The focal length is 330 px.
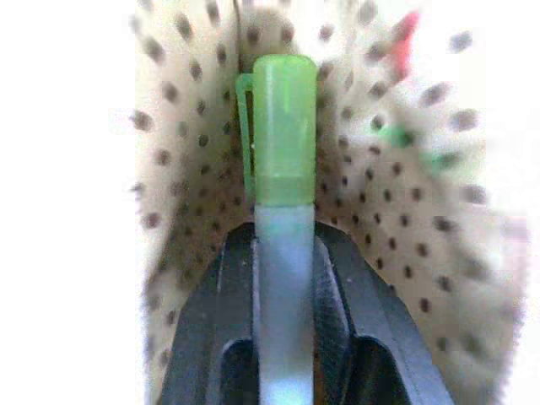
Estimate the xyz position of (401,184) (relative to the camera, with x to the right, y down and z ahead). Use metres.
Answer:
(0.035, -0.005, 0.086)

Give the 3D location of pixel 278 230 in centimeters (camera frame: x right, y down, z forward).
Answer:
(0.3, 0.7, 8.0)

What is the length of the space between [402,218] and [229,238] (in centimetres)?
4.6

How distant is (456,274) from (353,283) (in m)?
0.02

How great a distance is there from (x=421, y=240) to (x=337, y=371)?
0.04 metres

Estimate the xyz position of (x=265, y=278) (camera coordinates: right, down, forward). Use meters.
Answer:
(0.000, 0.018, 0.081)

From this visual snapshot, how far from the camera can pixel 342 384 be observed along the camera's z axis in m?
0.06

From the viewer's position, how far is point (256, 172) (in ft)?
0.27

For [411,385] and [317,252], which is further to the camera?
[317,252]

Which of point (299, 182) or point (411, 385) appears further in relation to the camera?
point (299, 182)

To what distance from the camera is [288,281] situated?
0.265 feet

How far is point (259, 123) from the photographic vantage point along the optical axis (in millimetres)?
79

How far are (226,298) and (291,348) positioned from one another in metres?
0.03

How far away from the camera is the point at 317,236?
82mm

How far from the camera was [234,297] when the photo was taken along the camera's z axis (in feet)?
0.21

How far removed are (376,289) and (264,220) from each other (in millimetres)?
29

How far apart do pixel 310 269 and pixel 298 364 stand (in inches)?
1.00

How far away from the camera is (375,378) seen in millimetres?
59

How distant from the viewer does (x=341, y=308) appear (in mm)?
63

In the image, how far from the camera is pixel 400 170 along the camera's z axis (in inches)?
3.37

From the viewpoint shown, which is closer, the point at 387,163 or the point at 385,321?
the point at 385,321
